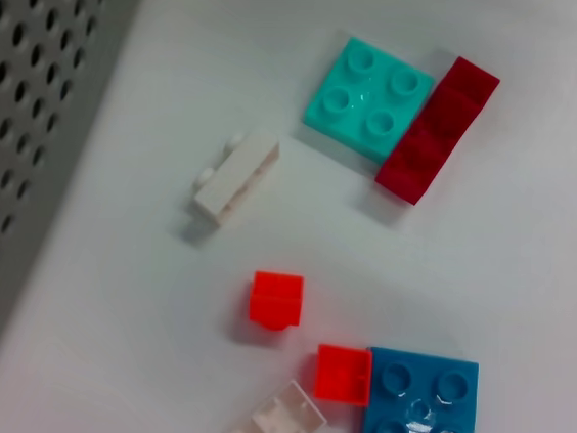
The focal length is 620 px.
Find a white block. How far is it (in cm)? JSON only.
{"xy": [238, 180], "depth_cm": 19.4}
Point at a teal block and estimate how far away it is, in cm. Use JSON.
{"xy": [368, 99], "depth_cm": 20.1}
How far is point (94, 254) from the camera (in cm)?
20.6
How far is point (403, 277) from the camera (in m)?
0.199
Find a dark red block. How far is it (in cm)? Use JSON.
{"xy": [437, 130], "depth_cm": 19.9}
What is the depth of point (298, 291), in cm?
18.9
